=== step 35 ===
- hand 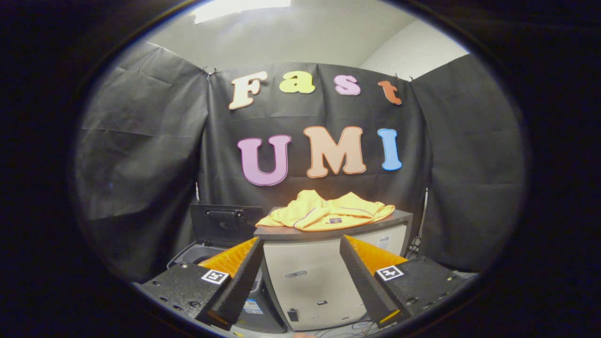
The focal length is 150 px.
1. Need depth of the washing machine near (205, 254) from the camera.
19.2 in
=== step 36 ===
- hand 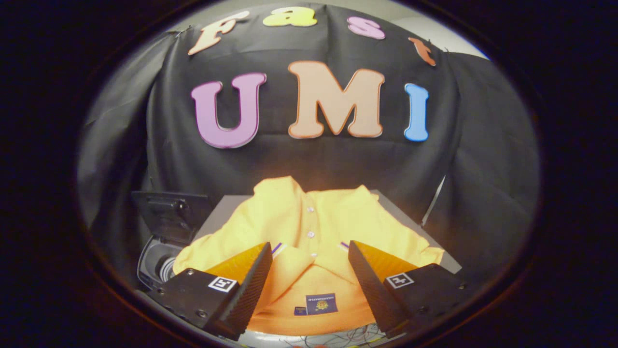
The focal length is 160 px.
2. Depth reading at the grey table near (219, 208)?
10.8 in
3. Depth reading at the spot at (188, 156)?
19.9 in
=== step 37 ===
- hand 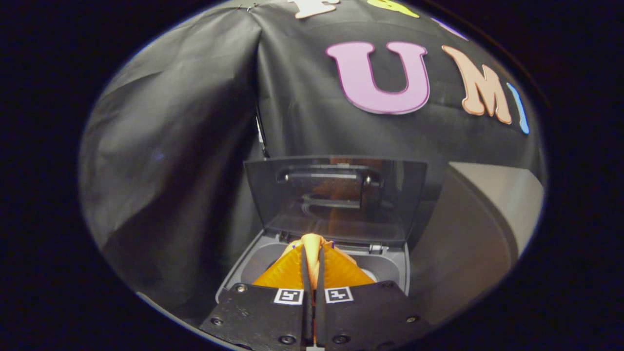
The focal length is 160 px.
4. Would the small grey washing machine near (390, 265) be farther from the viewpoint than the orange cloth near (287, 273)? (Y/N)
Y
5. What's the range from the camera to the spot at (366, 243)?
12.0 in
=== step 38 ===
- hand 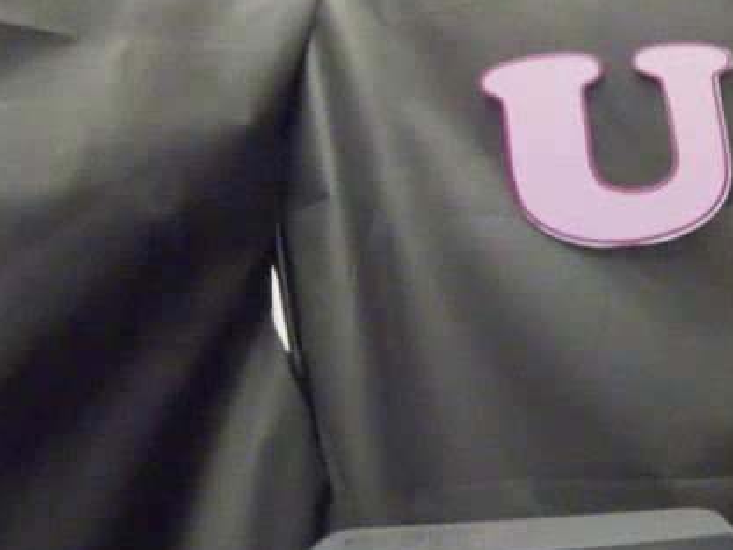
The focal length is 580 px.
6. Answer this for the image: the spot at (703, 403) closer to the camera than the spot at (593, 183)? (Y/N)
Y
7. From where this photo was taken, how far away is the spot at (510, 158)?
23.1 in
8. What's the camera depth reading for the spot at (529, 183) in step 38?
22.7 in
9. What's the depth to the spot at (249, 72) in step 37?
14.7 in
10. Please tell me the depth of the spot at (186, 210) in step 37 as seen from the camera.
11.5 in
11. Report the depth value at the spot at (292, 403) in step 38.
23.1 in
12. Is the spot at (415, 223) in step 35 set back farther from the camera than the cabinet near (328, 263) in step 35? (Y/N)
Y
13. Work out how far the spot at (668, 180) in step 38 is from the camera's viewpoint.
20.8 in
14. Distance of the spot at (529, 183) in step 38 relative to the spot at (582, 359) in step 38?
8.5 in
